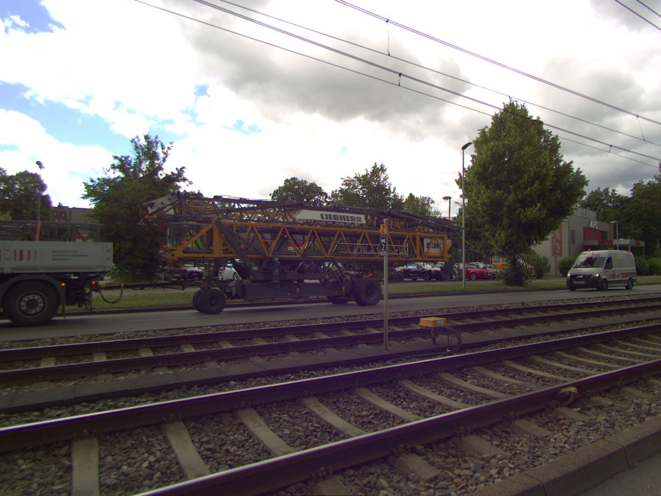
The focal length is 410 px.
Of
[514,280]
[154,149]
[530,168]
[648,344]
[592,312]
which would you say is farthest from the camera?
[514,280]

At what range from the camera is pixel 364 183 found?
93.3 ft

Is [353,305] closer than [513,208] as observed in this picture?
Yes

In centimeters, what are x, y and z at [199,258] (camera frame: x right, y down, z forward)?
(-409, 31, 1267)

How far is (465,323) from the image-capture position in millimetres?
8704

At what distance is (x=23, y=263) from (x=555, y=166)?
27.2 metres

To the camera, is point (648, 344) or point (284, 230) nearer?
point (648, 344)

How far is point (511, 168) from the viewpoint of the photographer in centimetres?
2615

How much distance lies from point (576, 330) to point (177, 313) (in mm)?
10063

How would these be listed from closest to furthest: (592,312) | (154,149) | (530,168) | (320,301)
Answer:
(592,312), (320,301), (154,149), (530,168)

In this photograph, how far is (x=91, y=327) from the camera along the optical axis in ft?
28.9

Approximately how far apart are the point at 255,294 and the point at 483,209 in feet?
56.8

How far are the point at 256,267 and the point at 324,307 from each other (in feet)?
10.3

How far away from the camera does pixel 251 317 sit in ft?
33.9

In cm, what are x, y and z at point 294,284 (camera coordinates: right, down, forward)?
(-122, 120, 1383)

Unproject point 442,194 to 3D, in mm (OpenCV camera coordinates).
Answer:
(8257, -3824, 30109)

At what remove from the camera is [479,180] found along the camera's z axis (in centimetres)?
2665

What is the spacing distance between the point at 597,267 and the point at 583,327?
2015cm

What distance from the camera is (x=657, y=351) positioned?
655cm

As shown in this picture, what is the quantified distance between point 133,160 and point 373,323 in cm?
1847

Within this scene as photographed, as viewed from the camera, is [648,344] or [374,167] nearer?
[648,344]

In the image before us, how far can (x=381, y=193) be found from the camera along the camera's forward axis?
27718 millimetres

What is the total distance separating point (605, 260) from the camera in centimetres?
2571
